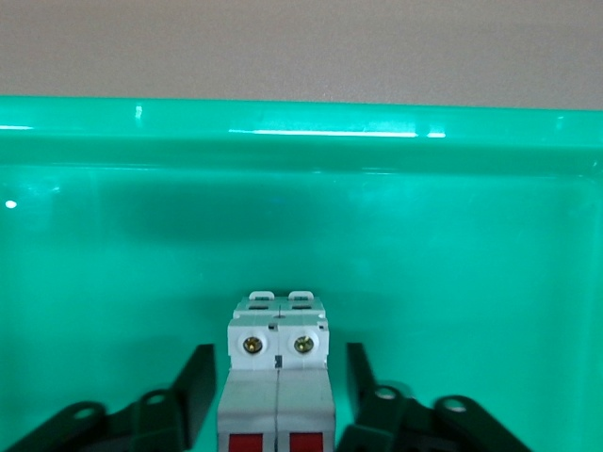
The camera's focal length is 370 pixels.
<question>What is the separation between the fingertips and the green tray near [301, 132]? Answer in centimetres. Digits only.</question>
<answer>10.0</answer>
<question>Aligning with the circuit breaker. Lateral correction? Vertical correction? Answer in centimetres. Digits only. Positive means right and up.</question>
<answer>(0.2, 2.1)</answer>
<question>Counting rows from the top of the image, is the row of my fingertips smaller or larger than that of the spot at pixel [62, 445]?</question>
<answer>smaller</answer>
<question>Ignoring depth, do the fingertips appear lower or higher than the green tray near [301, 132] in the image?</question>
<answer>lower</answer>
